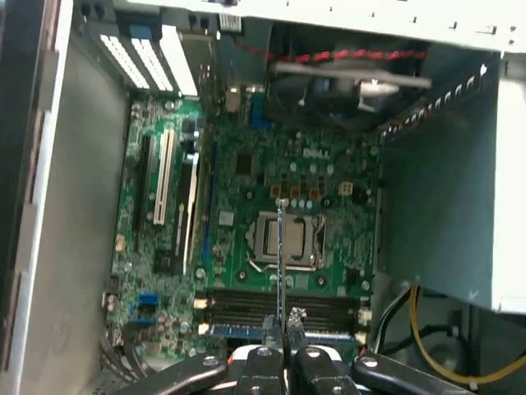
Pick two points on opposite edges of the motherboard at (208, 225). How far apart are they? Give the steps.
True size ≈ 24.4 cm
Edges: (118, 220), (374, 235)
Size in pixels = √((374 - 118)² + (235 - 220)²) = 256 px
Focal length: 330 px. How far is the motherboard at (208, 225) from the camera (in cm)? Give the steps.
Depth = focal length × true size / size in pixels = 330 × 24.4 / 256 = 31.5 cm
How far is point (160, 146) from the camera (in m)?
0.307
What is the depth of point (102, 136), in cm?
26.5
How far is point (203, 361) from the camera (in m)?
0.104
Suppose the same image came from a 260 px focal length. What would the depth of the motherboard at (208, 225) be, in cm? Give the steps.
Depth = focal length × true size / size in pixels = 260 × 24.4 / 256 = 24.8 cm
